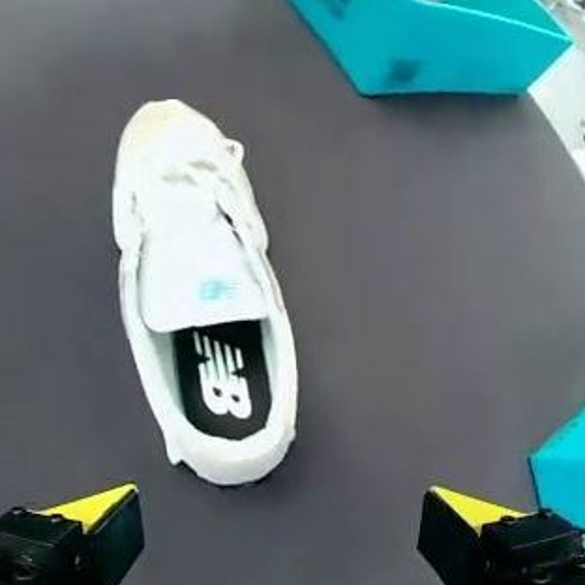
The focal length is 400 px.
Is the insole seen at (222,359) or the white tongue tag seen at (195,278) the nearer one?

white tongue tag

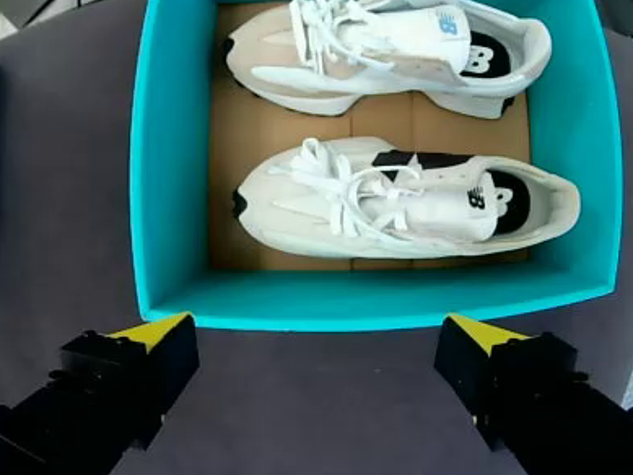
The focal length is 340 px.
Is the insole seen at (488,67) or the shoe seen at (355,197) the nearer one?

shoe

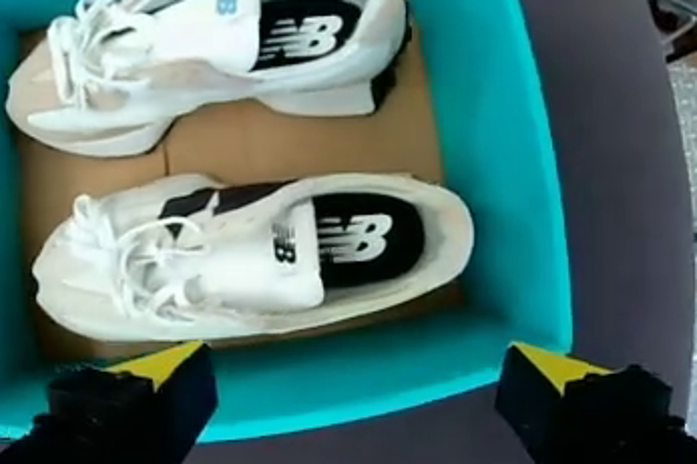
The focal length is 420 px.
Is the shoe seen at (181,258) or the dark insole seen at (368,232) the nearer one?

shoe

